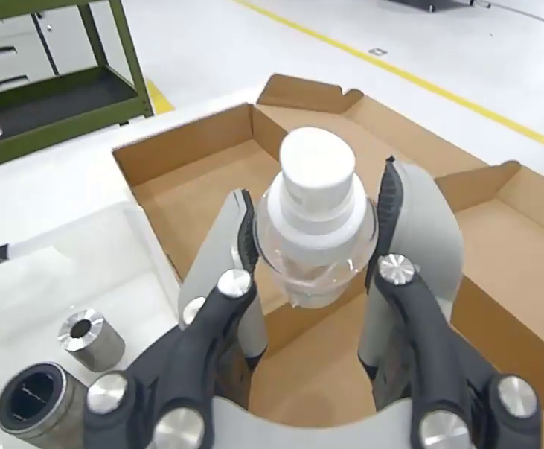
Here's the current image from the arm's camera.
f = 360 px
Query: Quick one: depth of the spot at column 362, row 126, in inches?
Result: 24.5 in.
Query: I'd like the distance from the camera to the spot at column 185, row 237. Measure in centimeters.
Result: 46.4 cm.
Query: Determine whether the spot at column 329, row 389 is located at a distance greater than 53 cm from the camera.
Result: No.
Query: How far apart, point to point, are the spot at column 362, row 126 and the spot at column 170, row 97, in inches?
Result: 65.9 in.
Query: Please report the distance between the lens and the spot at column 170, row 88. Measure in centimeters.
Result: 210.8 cm.
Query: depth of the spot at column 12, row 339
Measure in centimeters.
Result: 39.9 cm.
